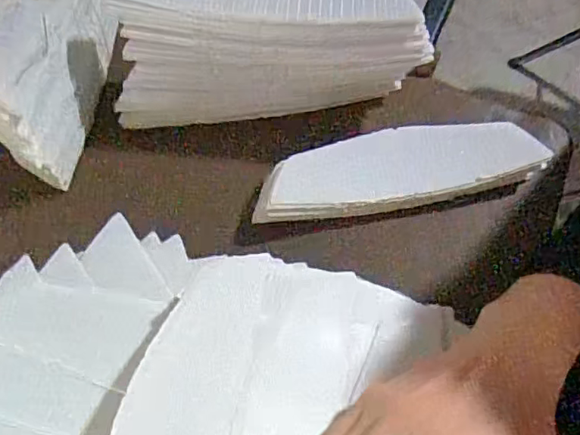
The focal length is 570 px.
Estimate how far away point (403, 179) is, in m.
0.361
